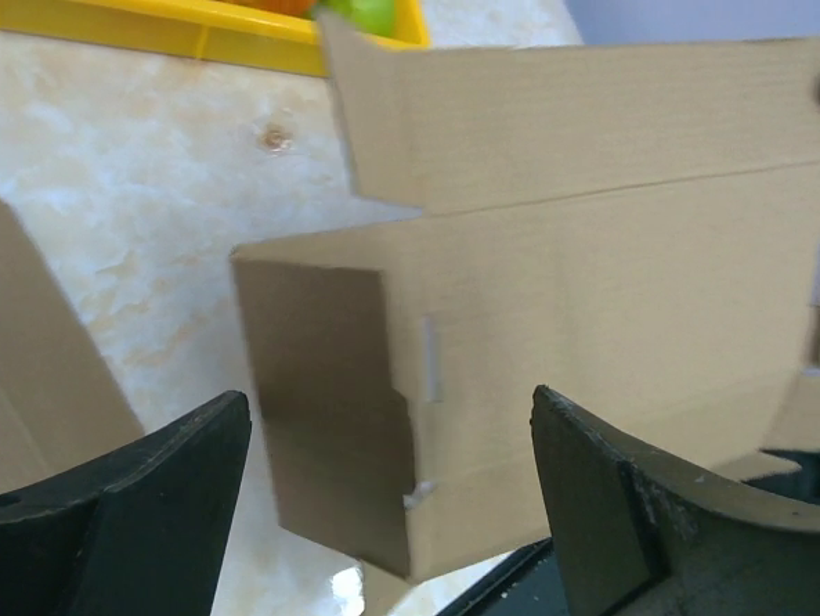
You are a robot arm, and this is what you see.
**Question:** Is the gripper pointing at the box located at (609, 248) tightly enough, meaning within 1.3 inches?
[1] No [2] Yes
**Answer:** [1] No

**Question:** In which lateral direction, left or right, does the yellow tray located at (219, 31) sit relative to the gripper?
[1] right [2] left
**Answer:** [2] left

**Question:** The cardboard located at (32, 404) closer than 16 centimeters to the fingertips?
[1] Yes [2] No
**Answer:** [2] No

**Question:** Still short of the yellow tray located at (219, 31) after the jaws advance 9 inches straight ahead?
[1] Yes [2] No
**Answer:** [1] Yes

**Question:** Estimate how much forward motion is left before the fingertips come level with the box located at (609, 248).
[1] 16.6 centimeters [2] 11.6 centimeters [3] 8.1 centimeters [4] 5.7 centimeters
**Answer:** [4] 5.7 centimeters

